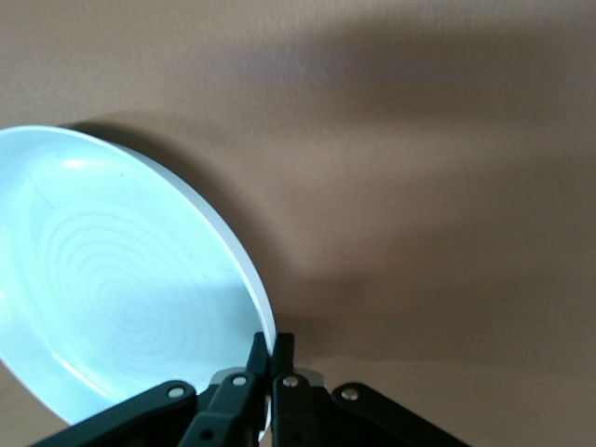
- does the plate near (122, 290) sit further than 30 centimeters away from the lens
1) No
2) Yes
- 1
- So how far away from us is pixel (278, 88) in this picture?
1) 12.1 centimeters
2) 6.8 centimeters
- 1
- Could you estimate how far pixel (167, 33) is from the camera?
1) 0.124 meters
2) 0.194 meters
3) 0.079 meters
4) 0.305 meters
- 1
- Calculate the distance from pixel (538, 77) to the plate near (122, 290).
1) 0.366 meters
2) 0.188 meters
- 2
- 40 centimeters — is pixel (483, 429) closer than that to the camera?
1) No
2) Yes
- 2
